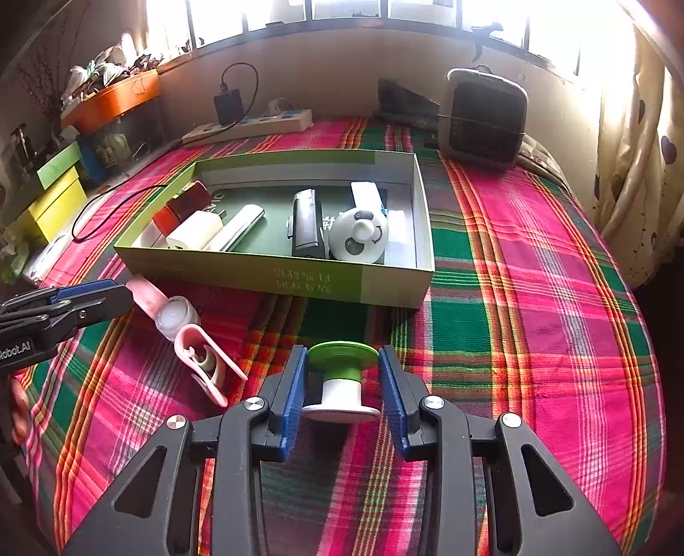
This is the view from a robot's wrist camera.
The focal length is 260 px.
(1) does the camera sit more than 29 centimeters from the white panda-faced gadget @ x=359, y=235
(A) No (B) Yes
Solution: A
(2) Please determine how far apart the pink clip @ x=145, y=294 and the green-and-white spool @ x=342, y=381 are.
(A) 22.4 centimeters (B) 13.7 centimeters (C) 8.3 centimeters
Solution: B
(3) Can you tell how much farther the camera is from the pink clip @ x=145, y=294 than from the green-and-white spool @ x=342, y=381?
(A) 5.5 centimeters (B) 3.2 centimeters (C) 1.9 centimeters
Solution: B
(4) Work out how far the round pot @ x=178, y=317 is from the camera's viewpoint.
(A) 13.6 centimeters (B) 30.1 centimeters (C) 9.2 centimeters (D) 20.3 centimeters
Solution: A
(5) Which of the point at x=237, y=396 and the box @ x=274, y=273 is the camera farther from?
(A) the box @ x=274, y=273 (B) the point at x=237, y=396
Solution: A
(6) Work out how far the point at x=293, y=163 is from the camera's viewpoint.
(A) 23.7 centimeters (B) 55.0 centimeters (C) 83.9 centimeters (D) 36.1 centimeters
Solution: A
